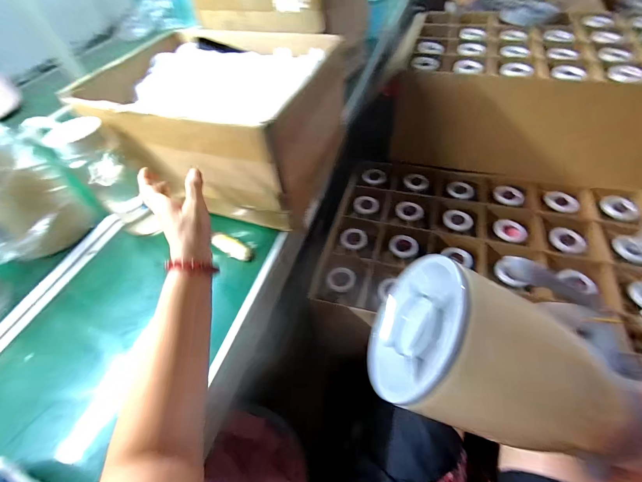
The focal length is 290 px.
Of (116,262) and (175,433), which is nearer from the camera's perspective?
(175,433)

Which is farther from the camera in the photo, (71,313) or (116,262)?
(116,262)

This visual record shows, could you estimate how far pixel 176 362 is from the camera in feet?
0.980

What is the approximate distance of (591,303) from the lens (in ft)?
1.804

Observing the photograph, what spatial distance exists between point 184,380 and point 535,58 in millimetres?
1022

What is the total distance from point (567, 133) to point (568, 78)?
13.2 centimetres

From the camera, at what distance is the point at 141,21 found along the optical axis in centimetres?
121.3

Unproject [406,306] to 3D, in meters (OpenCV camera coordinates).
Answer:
(0.089, 0.067, 0.298)

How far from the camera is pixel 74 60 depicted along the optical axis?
88.8 cm

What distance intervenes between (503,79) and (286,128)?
25.47 inches

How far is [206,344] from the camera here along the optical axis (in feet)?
1.089

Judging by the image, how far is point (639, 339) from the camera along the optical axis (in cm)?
49.7

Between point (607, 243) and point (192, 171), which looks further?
point (607, 243)

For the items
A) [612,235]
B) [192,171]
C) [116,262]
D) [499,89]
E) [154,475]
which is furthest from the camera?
[499,89]

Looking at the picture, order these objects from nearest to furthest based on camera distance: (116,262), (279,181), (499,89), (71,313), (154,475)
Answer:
(154,475) < (279,181) < (71,313) < (116,262) < (499,89)

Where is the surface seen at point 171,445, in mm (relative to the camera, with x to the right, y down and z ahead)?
(-143, 195, 275)

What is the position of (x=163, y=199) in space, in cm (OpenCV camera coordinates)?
(-19.2, -5.1, 35.3)

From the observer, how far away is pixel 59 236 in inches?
20.44

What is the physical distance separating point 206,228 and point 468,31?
99.1 centimetres

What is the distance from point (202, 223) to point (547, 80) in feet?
2.804

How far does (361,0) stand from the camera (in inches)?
31.65

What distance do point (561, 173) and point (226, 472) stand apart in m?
1.096

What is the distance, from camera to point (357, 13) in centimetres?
80.8
